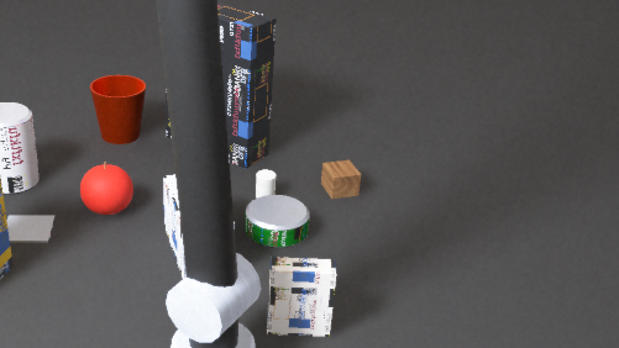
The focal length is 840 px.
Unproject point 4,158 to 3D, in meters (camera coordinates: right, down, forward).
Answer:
(-0.412, -0.021, 1.129)

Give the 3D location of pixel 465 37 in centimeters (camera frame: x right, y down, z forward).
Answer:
(33.4, -29.2, 183.8)

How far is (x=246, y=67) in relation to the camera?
1.195 meters

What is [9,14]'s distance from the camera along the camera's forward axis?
1.767 meters

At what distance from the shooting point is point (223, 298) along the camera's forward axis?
813 mm

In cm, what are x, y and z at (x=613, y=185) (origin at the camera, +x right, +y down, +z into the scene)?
(46.7, 1.9, 131.2)

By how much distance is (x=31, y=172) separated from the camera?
1.164 m

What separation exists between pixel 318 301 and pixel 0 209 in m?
0.384

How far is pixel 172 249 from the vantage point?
107.7cm

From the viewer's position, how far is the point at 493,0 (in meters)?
2.076

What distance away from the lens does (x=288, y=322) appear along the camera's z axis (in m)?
0.940

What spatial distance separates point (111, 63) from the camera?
1582 mm

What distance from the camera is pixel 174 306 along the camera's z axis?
0.831 m
